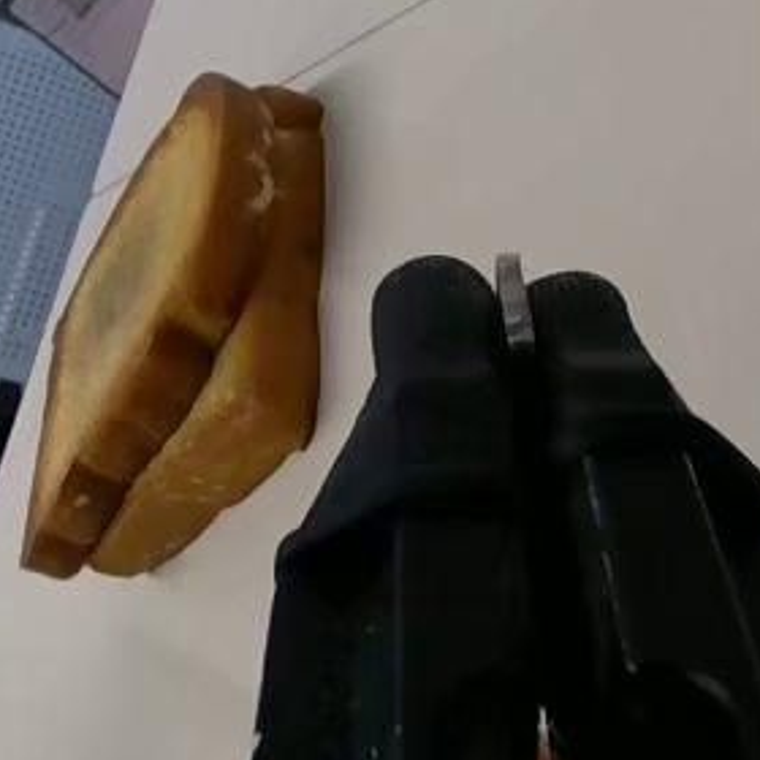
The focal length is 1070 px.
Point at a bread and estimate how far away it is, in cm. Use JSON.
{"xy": [153, 308], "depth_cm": 27.9}
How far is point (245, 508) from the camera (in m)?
0.278
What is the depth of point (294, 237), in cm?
28.6
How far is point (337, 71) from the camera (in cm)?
33.4
